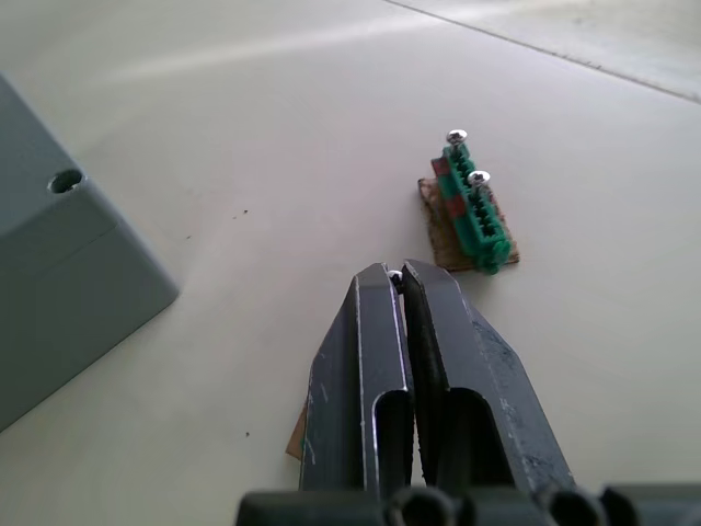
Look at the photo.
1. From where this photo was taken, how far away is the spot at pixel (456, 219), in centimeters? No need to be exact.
~13cm
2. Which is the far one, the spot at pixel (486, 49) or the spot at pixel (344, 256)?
The spot at pixel (486, 49)
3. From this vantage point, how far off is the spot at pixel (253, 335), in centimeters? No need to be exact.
~13cm
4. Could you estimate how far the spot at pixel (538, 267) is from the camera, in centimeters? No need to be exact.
~13cm
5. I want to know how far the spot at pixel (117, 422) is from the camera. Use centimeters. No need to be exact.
~12cm
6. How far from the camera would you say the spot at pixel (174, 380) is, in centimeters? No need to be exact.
~12cm
